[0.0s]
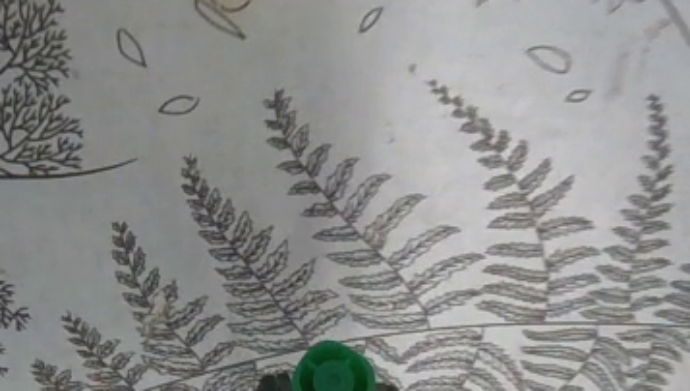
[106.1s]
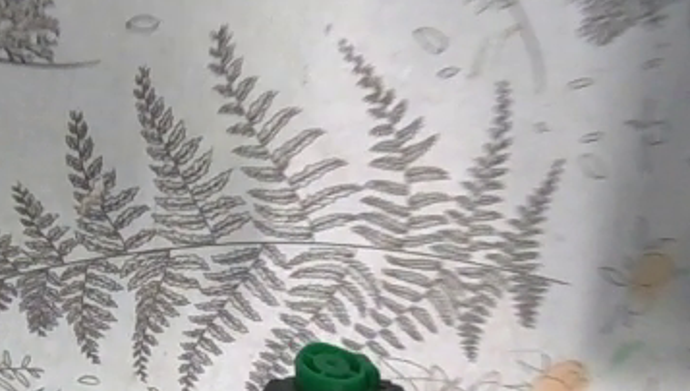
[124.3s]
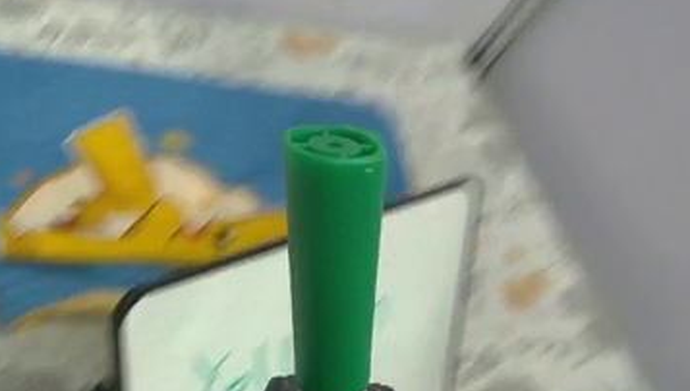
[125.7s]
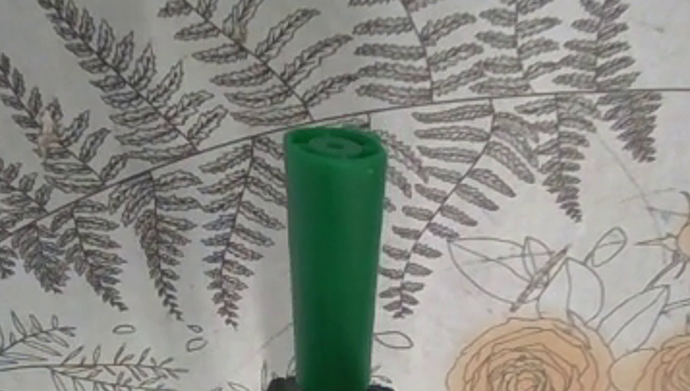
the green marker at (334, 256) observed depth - 99 mm
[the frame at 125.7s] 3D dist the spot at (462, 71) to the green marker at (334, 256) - 81 mm
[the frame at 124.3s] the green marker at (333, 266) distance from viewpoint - 101 mm
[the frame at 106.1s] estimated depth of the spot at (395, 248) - 218 mm
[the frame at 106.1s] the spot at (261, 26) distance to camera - 193 mm
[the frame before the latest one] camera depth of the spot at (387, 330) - 558 mm
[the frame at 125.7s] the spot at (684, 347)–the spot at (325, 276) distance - 130 mm
